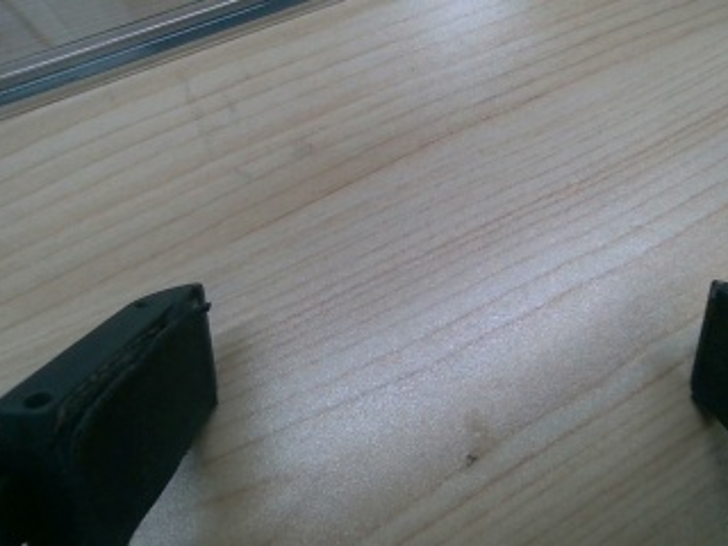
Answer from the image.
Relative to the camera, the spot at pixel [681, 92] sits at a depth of 12.4 cm.
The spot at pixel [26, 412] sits 5.4 cm from the camera.
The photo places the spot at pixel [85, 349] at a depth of 6.6 cm.
